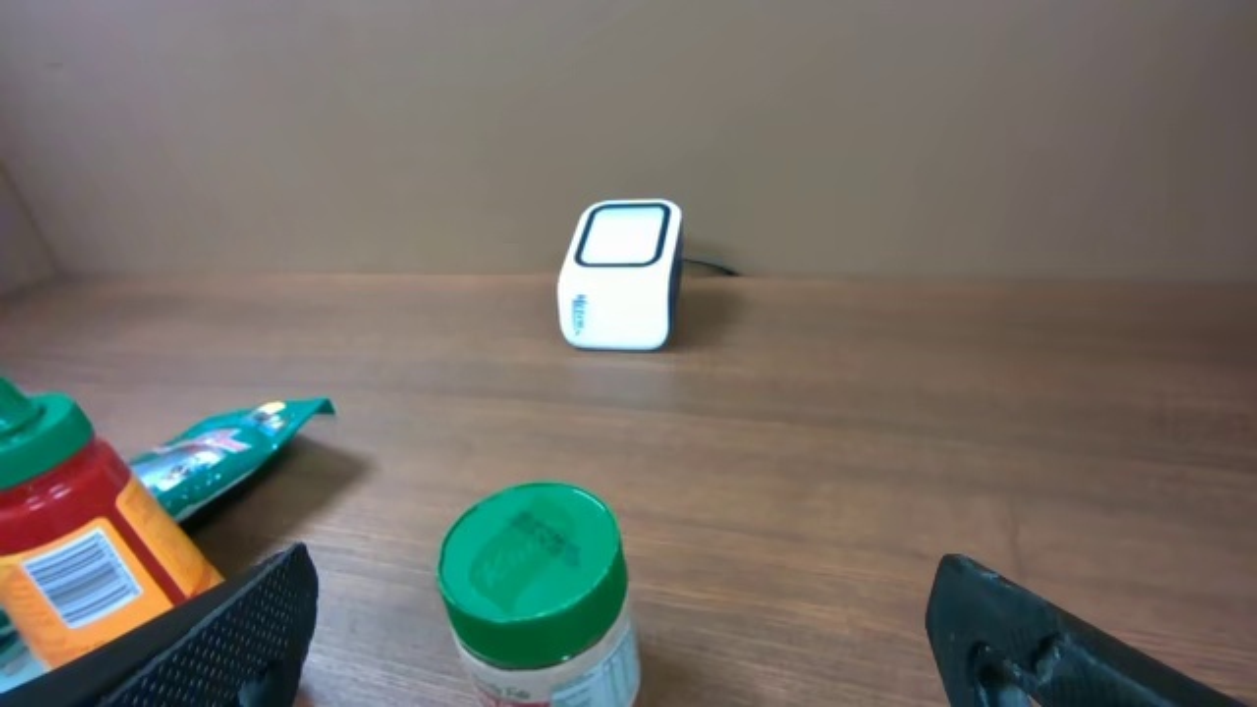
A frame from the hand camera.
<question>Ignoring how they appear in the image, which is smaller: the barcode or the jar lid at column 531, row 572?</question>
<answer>the barcode</answer>
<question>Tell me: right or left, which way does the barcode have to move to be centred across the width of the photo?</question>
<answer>right</answer>
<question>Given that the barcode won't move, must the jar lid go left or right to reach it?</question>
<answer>left</answer>
